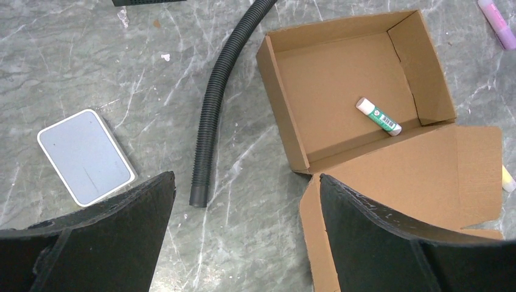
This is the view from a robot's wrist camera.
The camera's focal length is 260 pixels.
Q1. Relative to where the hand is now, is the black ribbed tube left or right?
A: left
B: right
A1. A

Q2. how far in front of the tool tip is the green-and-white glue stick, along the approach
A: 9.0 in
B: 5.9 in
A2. A

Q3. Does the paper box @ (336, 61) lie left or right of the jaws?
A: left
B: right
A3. B

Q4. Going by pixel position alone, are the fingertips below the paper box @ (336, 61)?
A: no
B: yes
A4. B

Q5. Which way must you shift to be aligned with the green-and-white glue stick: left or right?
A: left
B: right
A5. B

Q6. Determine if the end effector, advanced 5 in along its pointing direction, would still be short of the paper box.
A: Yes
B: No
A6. A

